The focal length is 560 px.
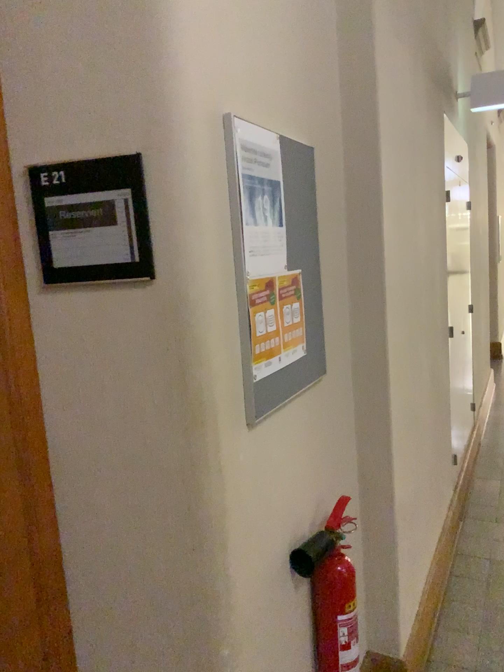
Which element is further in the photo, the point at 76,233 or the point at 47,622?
the point at 47,622

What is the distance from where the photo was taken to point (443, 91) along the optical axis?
2871 millimetres

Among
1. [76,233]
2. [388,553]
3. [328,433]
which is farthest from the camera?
[388,553]

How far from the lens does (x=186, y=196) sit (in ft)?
3.09

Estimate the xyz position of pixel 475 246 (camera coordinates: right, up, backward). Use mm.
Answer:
(1405, 513, -3486)

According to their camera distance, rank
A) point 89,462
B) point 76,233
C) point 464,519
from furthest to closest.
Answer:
point 464,519, point 89,462, point 76,233

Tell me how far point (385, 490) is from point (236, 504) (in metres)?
0.90

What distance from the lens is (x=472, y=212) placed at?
3564mm

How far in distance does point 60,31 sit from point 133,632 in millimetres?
1105

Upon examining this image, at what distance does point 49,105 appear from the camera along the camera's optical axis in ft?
3.15

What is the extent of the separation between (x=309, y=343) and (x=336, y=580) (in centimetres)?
58

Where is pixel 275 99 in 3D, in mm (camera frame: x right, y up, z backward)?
(56, 522, -1268)

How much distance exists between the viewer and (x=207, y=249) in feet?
3.24

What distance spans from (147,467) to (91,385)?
0.18m

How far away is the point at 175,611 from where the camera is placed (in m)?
1.06

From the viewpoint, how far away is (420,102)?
2.37 metres

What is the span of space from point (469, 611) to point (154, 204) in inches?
89.1

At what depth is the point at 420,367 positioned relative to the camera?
2.17 meters

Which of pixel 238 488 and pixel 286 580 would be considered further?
pixel 286 580

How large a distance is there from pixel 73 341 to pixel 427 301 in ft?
5.52

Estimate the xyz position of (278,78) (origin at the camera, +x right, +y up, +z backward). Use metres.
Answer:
(0.06, 0.58, -1.28)

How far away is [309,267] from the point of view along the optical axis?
4.59 ft

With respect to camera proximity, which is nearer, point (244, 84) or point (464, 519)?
point (244, 84)
